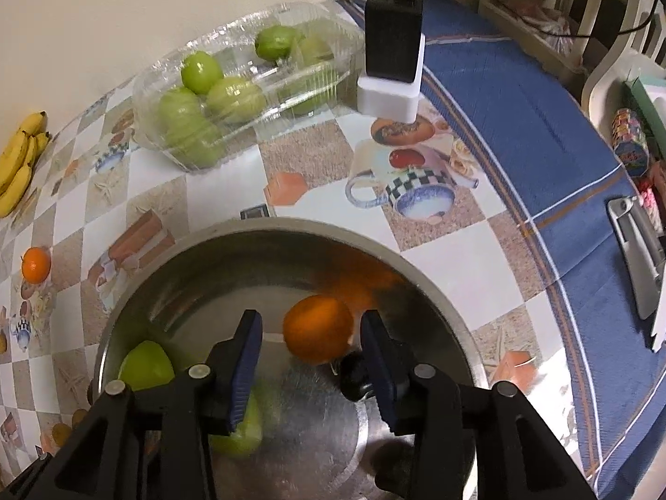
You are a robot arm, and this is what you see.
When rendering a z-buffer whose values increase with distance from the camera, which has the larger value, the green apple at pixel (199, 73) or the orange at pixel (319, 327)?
the green apple

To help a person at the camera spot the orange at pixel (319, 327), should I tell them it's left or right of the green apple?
right

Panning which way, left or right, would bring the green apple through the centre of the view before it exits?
left

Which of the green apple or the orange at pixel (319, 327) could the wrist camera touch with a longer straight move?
the green apple

